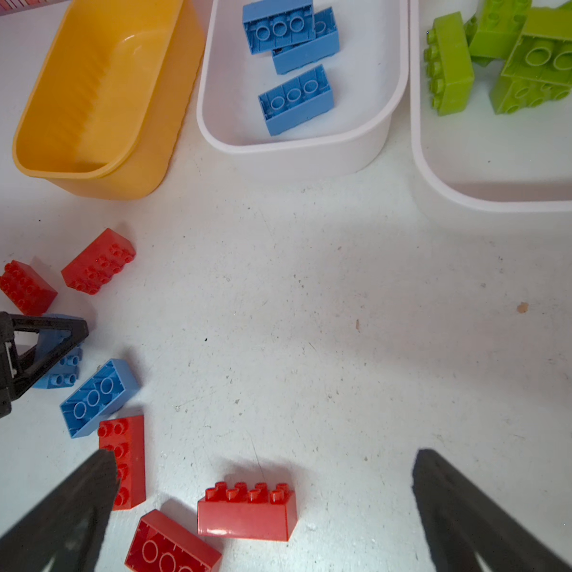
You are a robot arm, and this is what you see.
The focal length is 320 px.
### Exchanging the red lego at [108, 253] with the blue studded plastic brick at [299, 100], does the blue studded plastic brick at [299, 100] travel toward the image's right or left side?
left

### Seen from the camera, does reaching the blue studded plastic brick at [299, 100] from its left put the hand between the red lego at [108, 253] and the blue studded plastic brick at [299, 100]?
yes

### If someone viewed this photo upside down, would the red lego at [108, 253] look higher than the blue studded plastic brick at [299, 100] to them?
yes

